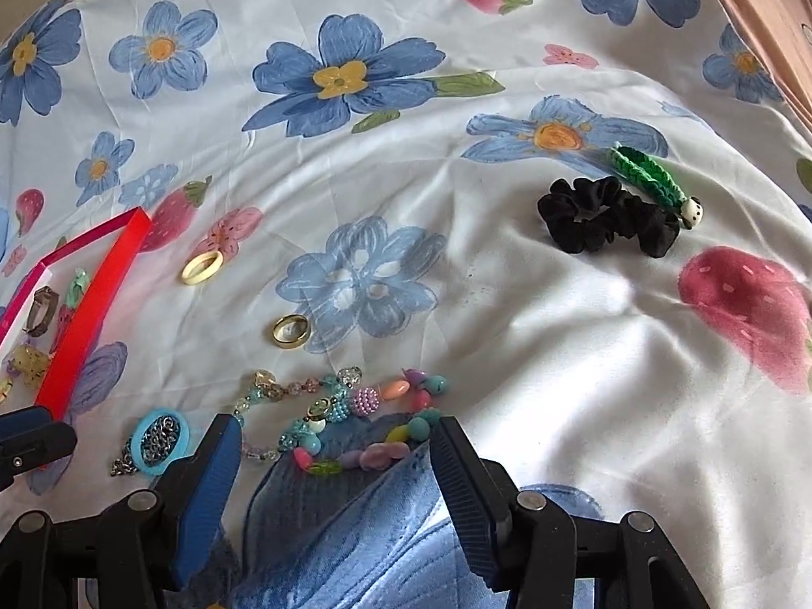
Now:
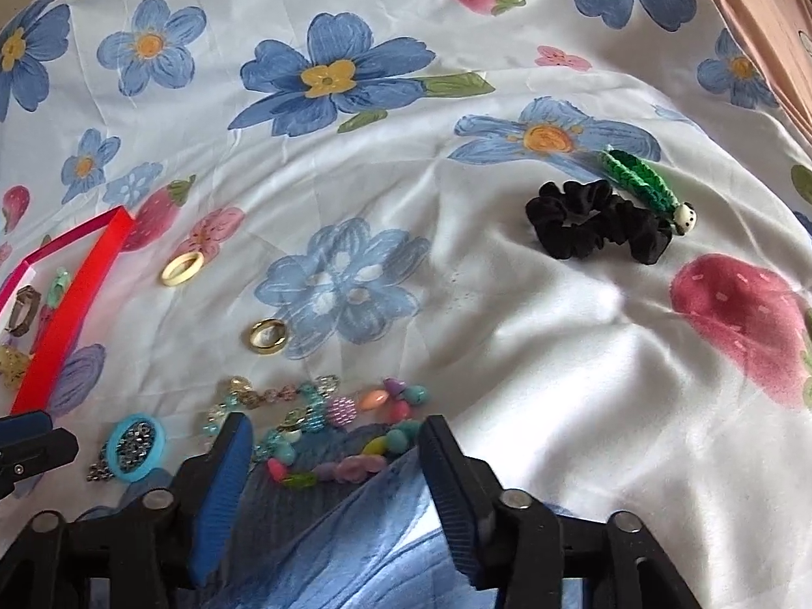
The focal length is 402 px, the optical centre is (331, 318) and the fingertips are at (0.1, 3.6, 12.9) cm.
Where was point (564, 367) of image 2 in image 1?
[577, 356]
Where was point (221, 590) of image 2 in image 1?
[249, 575]
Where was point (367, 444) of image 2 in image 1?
[390, 432]
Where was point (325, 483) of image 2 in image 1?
[350, 471]
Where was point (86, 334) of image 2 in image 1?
[107, 333]
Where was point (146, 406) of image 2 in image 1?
[170, 402]
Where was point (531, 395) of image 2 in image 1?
[545, 382]
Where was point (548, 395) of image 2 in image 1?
[562, 382]
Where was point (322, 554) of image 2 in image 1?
[350, 537]
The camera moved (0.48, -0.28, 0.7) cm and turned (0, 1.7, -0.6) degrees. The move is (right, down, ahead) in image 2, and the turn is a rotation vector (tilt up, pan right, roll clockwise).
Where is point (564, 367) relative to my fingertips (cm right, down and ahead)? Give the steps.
Match in image 1: (577, 356)
Lens distortion: too large to triangulate
Depth by eye ~ 13.6 cm
Right of the camera ~ 9.0 cm
Down from the camera ~ 1.9 cm
Offset = (right, down, depth) - fingertips = (9.0, 1.9, 13.6) - (0.1, 3.6, 12.9) = (8.9, -1.7, 0.7) cm
Is that point where the fingertips would close? no
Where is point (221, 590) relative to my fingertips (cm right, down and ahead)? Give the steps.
Match in image 1: (249, 575)
Lens distortion: too large to triangulate
Depth by eye ~ 11.6 cm
Right of the camera ~ -4.0 cm
Down from the camera ~ 9.8 cm
Offset = (right, down, depth) - fingertips = (-4.0, 9.8, 11.6) - (0.1, 3.6, 12.9) = (-4.1, 6.2, -1.3) cm
Is that point where the fingertips would close? no
